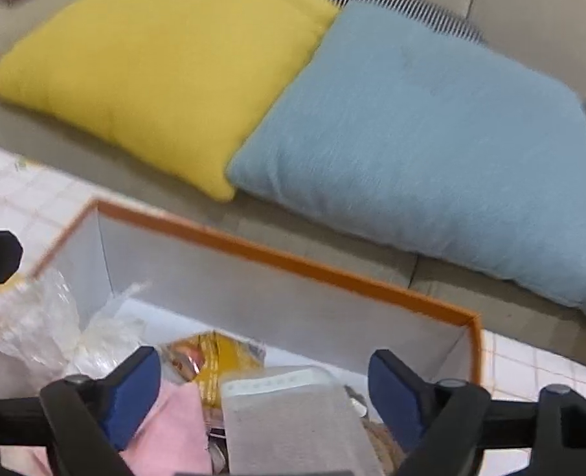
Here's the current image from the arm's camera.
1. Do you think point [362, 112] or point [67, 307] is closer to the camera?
point [67, 307]
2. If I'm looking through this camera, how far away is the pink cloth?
about 265 millimetres
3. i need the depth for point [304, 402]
about 259 millimetres
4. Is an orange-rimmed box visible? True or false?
true
